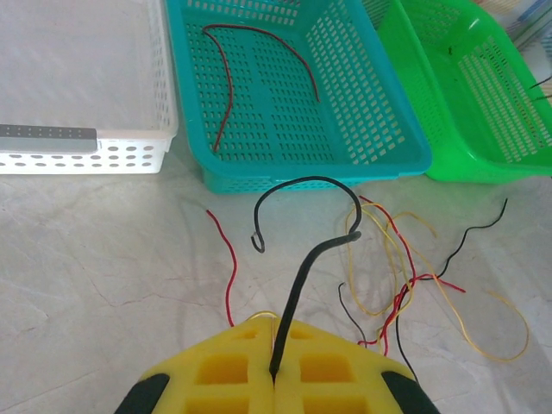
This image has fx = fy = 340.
So how far is the spot at (177, 276) from the spot at (323, 65)? In centimeters, please. Roughly is fine. Answer in a sentence.
Answer: It's about 36 centimetres.
Going by depth from the camera, is the spot at (265, 197) the nearer one relative to the spot at (177, 276)?
Answer: no
How far is the spot at (207, 335) from me, looking through this camera? In centimeters, please. Roughly is fine. Tell me briefly.
Answer: 31 centimetres from the camera.
How far away does the spot at (88, 360) sit from the point where this was shot? In centimeters, please. Roughly is fine. Tell me briefly.
Answer: Approximately 27 centimetres.
What's the distance to the spot at (501, 232) from the camera position? In centimeters, please. Roughly is fine. Tell me briefly.
Answer: Estimated at 52 centimetres.
Now find how far the spot at (76, 137) is from the spot at (501, 232). In centimeters, please. Roughly is fine. Tell me briefly.
Answer: Roughly 58 centimetres.
If you measured from the camera, would the spot at (323, 65) or the spot at (76, 137) be closer? Answer in a sentence.
Answer: The spot at (76, 137) is nearer.
The spot at (88, 360) from the spot at (265, 197), distance? In centimeters, please. Roughly is fine. Tell me briefly.
Answer: 23 centimetres or so.
